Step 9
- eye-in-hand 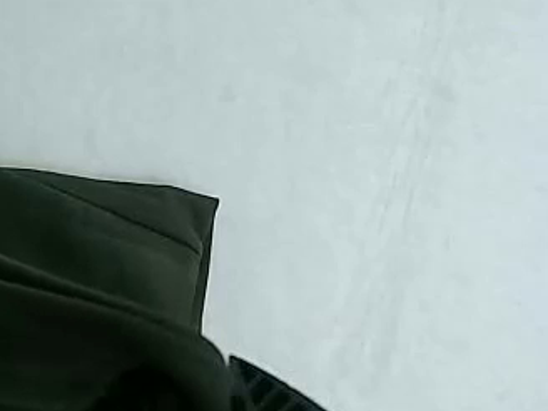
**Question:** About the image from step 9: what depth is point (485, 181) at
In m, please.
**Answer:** 0.325

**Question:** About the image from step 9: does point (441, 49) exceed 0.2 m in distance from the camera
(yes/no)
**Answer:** Yes.

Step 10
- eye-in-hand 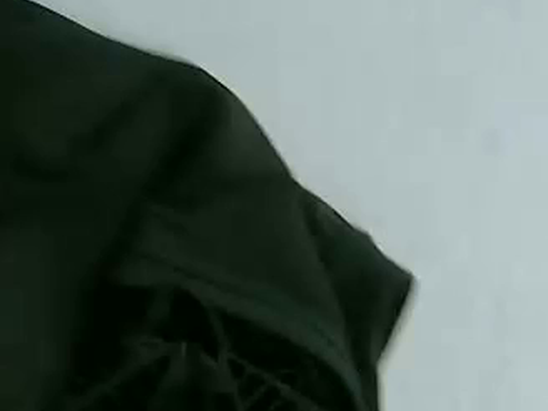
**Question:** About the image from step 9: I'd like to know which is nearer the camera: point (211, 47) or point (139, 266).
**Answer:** point (139, 266)

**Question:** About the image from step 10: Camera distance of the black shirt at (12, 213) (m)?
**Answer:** 0.229

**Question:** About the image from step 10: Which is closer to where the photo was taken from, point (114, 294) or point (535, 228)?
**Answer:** point (114, 294)

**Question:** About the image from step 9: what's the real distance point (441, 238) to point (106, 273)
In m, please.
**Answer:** 0.140

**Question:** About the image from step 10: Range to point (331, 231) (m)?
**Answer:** 0.240

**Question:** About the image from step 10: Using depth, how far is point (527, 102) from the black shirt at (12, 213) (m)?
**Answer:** 0.176

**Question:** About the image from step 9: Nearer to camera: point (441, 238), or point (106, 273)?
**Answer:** point (106, 273)

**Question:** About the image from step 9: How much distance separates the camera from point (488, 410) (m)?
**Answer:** 0.299

